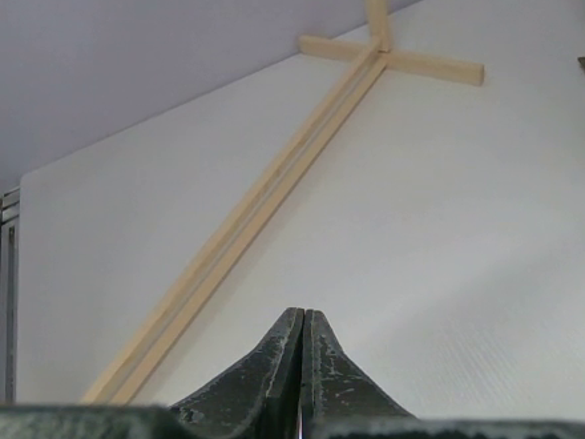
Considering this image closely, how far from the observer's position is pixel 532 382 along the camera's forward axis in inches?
15.36

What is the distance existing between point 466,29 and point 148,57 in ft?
1.379

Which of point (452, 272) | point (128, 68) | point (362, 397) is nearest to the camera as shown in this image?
point (362, 397)

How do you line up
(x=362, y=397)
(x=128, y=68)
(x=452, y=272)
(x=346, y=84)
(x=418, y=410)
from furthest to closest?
1. (x=128, y=68)
2. (x=346, y=84)
3. (x=452, y=272)
4. (x=418, y=410)
5. (x=362, y=397)

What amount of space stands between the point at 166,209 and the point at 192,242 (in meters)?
0.071

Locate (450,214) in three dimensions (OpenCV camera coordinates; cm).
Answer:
(15.7, -0.4, 51.2)

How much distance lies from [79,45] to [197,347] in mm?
417

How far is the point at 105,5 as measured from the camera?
0.653 meters

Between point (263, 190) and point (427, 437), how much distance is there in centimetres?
52.6

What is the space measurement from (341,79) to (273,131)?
0.349 ft

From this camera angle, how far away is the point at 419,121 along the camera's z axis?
60.7 cm

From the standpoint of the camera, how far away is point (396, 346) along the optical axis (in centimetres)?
44.1

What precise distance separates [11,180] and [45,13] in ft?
0.819

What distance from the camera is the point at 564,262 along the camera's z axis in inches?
17.54

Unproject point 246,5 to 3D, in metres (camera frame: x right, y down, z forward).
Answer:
(-0.059, -0.278, 0.705)

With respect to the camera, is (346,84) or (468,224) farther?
(346,84)

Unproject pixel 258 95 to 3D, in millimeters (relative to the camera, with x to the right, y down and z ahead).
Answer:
(-45, -168, 725)

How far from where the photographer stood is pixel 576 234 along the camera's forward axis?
0.459 meters

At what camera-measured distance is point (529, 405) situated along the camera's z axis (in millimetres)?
380

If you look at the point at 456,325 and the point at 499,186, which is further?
the point at 499,186

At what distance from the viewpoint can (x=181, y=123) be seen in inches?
28.84

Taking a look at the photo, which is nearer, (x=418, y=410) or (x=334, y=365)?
(x=334, y=365)

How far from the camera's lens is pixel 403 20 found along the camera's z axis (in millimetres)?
742
